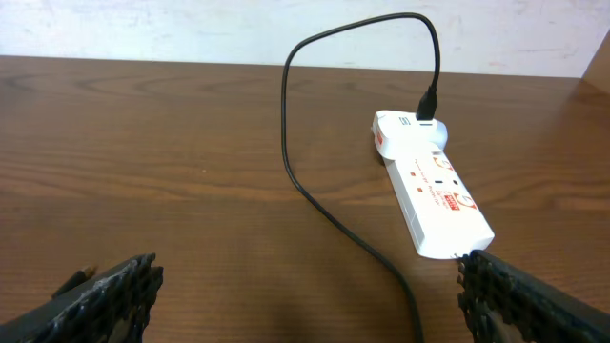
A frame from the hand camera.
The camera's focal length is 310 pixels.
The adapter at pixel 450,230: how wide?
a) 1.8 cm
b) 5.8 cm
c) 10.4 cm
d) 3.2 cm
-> b
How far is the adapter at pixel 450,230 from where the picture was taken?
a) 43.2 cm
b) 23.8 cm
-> b
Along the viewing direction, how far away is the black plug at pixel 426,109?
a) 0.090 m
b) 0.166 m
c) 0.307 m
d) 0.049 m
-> c
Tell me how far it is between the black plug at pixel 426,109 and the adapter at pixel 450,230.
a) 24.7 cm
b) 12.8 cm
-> b
